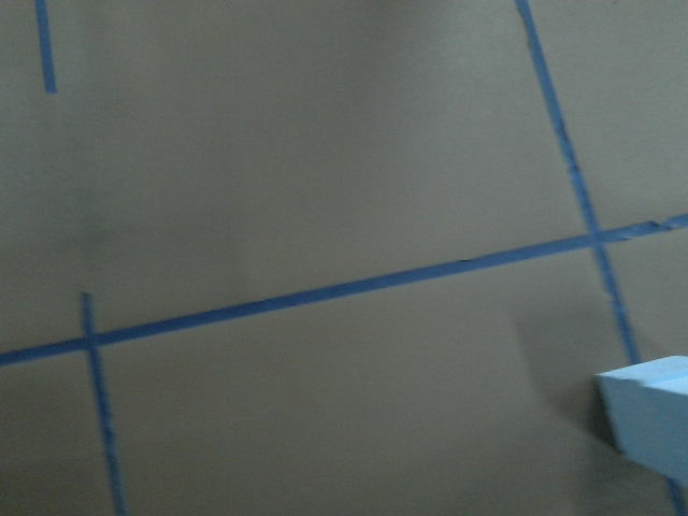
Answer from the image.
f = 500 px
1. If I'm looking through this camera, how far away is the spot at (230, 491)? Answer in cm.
The depth is 38.6 centimetres.
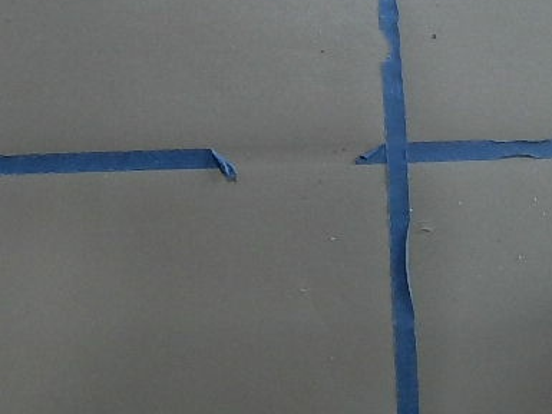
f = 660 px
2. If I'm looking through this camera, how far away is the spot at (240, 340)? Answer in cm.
The depth is 31.7 centimetres.
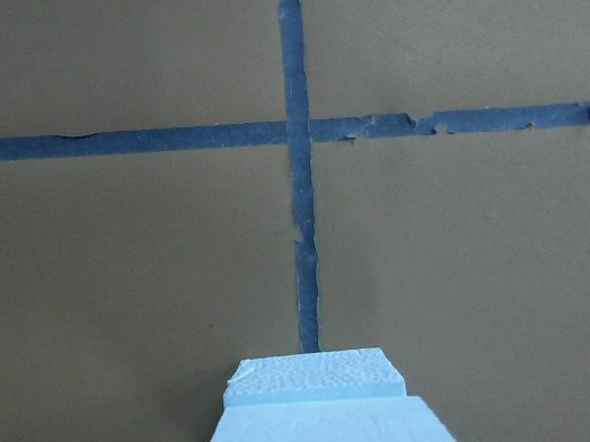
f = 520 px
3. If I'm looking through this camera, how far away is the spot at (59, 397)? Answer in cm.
The depth is 22.7 centimetres.
